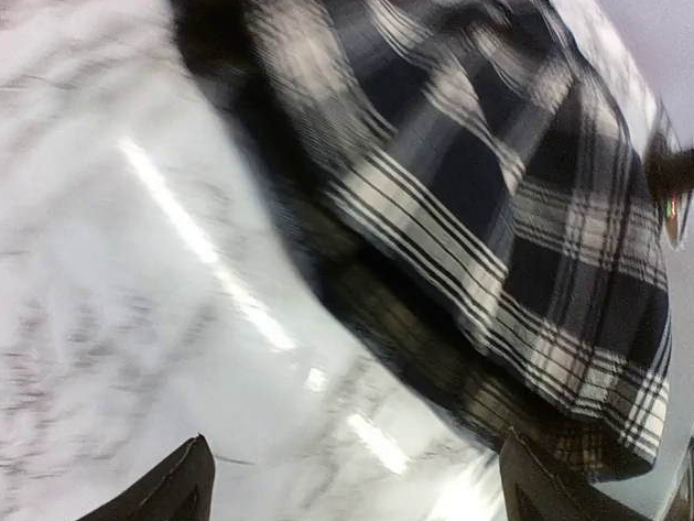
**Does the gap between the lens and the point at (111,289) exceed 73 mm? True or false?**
True.

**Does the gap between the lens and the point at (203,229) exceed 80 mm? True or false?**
True.

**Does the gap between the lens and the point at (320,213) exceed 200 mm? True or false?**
False.

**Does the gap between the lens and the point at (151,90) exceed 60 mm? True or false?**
True.

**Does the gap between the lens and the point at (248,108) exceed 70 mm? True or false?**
True.

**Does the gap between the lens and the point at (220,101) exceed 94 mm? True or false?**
True.

